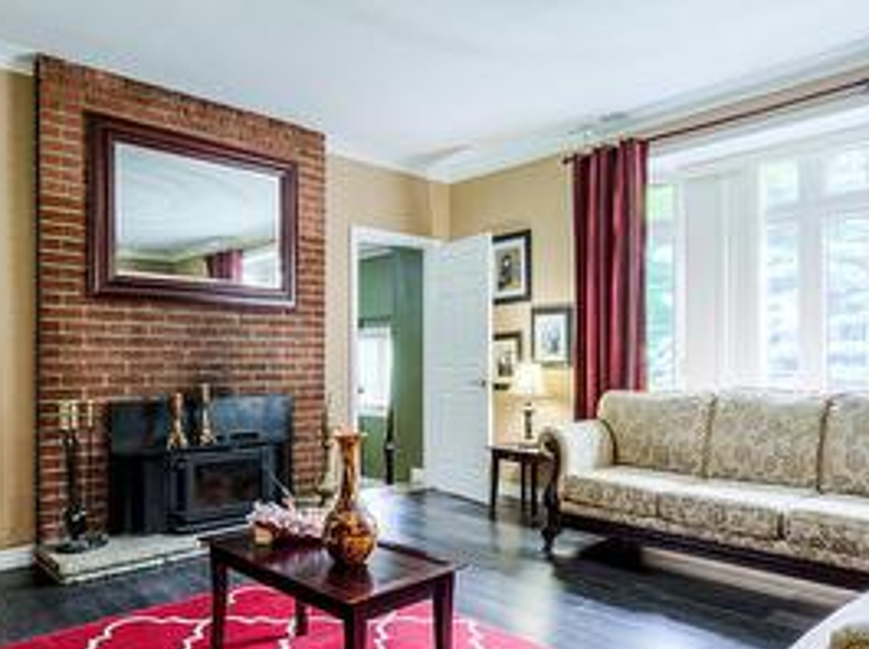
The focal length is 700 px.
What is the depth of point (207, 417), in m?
4.078
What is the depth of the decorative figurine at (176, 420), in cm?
393.2
